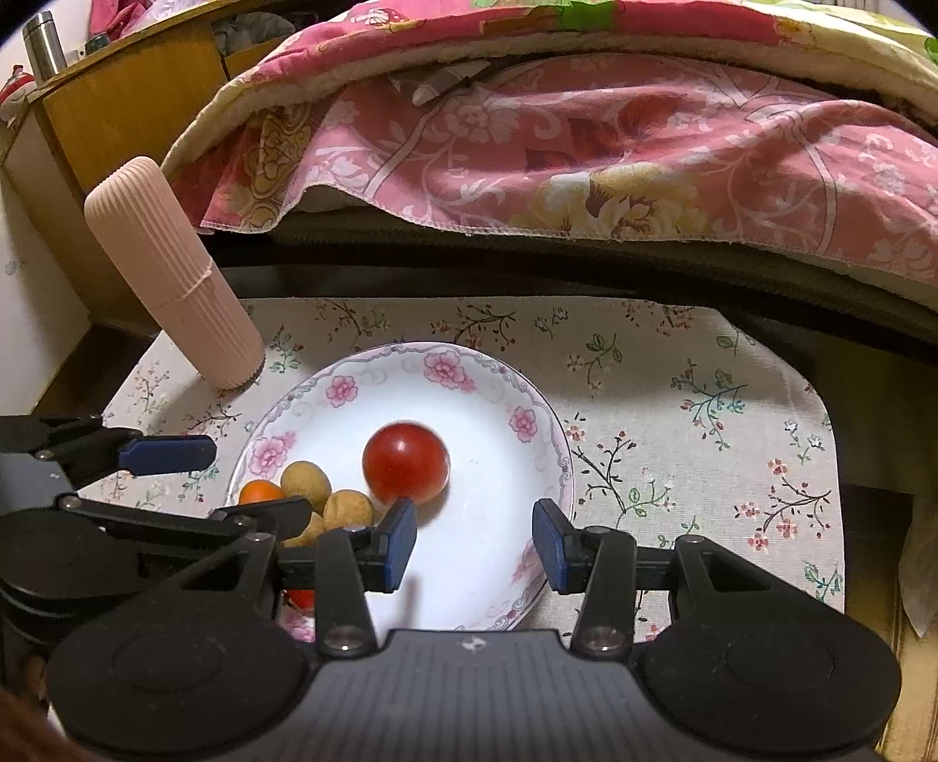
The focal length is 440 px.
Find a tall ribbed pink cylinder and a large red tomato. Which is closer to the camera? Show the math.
Tall ribbed pink cylinder: pixel (170, 270), depth ≈ 21.4 cm
Large red tomato: pixel (406, 463), depth ≈ 19.2 cm
Depths: 19.2 < 21.4
Closer: large red tomato
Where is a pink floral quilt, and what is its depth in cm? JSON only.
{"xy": [587, 135], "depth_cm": 17.8}
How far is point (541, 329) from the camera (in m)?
0.261
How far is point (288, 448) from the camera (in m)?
0.241
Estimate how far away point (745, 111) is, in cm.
14.7
